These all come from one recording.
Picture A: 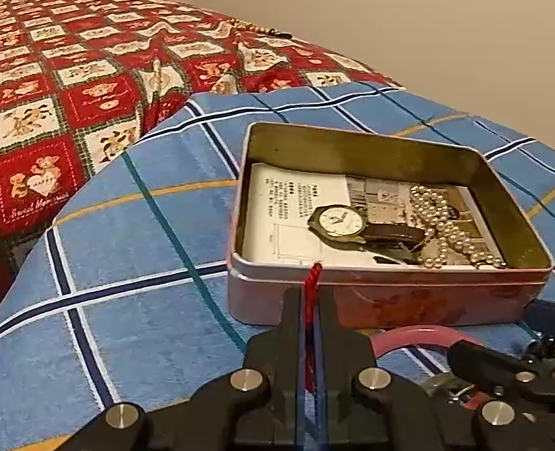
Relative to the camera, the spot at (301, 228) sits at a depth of 28.0 centimetres.
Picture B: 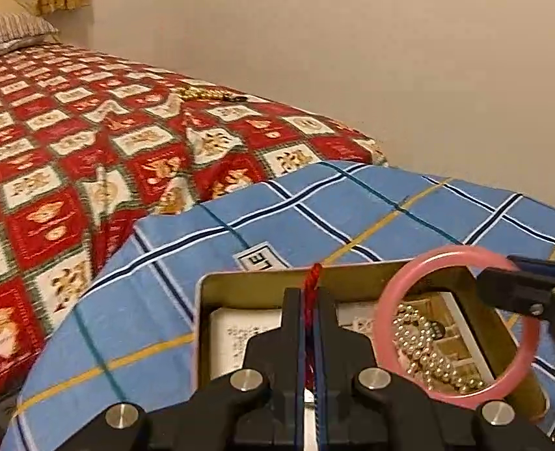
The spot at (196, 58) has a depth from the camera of 198.1 centimetres.
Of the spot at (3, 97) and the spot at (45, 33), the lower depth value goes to the spot at (3, 97).
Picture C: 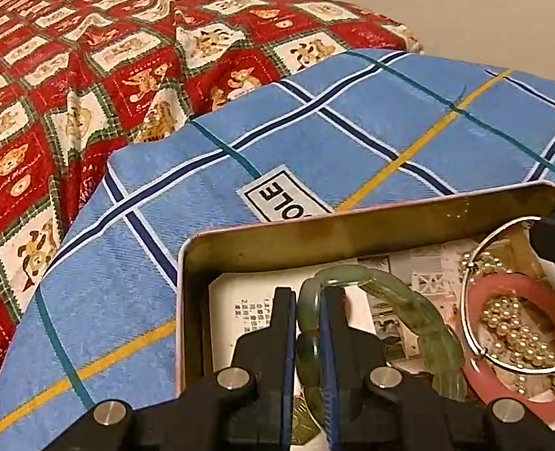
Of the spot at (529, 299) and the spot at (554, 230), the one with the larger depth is the spot at (529, 299).
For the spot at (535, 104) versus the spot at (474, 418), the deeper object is the spot at (535, 104).
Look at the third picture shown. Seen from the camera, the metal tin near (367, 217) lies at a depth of 18.3 centimetres.
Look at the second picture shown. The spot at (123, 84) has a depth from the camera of 80.7 centimetres.
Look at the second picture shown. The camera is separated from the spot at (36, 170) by 46.5 centimetres.
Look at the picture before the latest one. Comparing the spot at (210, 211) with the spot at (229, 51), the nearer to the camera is the spot at (210, 211).
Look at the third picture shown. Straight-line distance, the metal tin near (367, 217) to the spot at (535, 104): 21.6 centimetres.
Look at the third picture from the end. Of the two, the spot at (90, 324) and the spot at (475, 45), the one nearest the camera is the spot at (90, 324).
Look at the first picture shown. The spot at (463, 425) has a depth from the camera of 6.8 centimetres.
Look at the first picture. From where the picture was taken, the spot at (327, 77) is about 54.8 centimetres away.
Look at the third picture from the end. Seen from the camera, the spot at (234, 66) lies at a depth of 47.9 centimetres.
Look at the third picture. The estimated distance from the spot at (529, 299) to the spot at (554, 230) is 5.8 centimetres.
